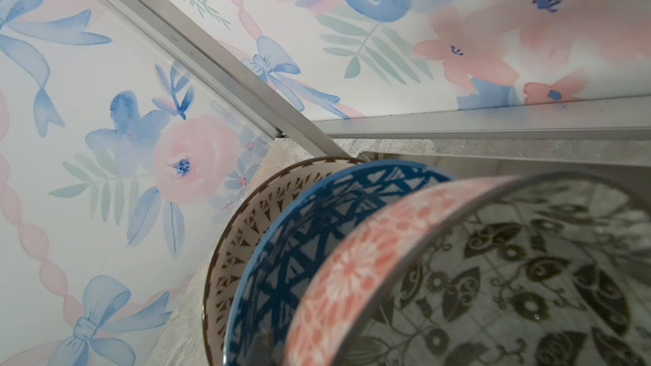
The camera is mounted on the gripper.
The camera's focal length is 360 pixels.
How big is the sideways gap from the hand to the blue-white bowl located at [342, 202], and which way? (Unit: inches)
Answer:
Right by 0.8 inches.
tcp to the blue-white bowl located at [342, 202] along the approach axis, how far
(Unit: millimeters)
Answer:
~40 millimeters.
